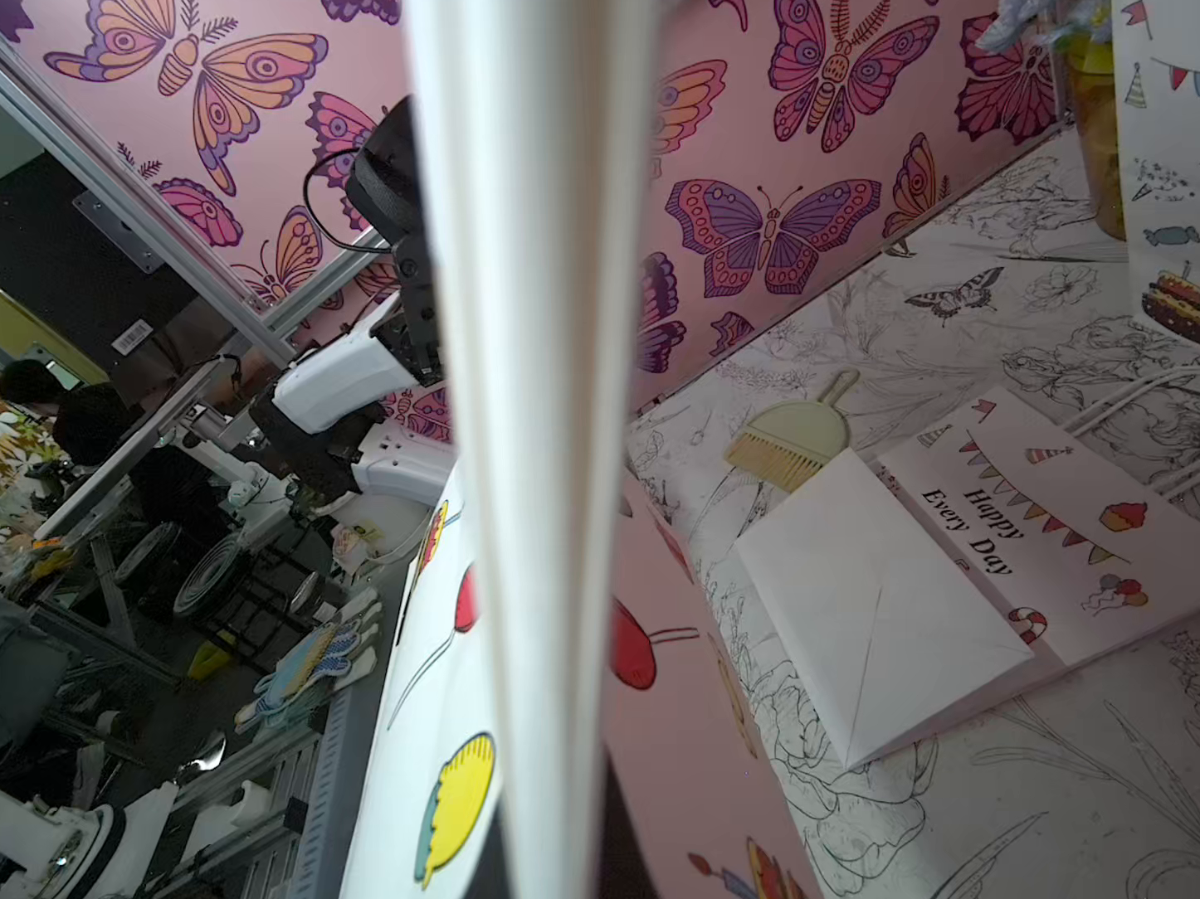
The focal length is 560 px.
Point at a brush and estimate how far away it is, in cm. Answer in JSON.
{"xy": [795, 434], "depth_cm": 61.2}
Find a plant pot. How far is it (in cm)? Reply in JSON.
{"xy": [1088, 85], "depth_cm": 47.3}
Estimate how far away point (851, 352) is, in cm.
64.2
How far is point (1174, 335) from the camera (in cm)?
44.8
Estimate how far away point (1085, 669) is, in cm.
35.4
